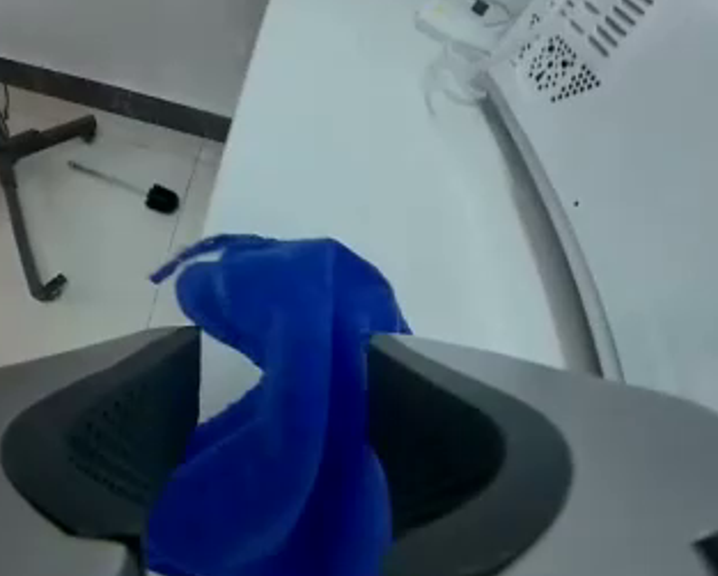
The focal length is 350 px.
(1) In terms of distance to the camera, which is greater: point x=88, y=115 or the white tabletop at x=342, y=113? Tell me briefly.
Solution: Point x=88, y=115, I'd say.
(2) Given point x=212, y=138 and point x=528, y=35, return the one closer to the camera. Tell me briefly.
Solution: Point x=528, y=35 sits closer.
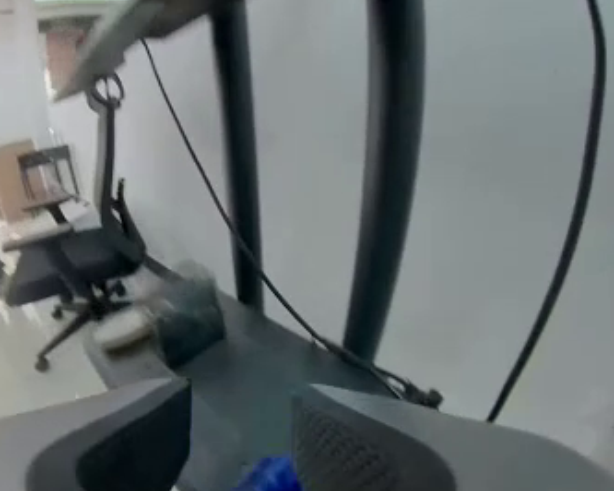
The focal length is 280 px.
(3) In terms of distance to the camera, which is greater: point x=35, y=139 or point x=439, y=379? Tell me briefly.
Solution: Point x=35, y=139, I'd say.
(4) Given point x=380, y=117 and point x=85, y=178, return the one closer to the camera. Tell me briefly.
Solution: Point x=380, y=117 sits closer.
